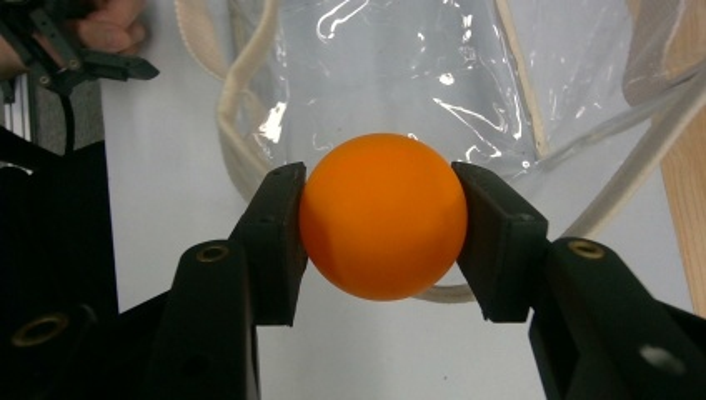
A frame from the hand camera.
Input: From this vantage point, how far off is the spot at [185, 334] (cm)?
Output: Looks like 5 cm.
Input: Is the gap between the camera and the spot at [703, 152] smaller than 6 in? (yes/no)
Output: no
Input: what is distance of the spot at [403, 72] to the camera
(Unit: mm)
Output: Roughly 329 mm.
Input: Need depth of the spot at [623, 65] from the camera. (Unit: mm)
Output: 306 mm from the camera.
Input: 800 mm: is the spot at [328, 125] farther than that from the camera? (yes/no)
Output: no
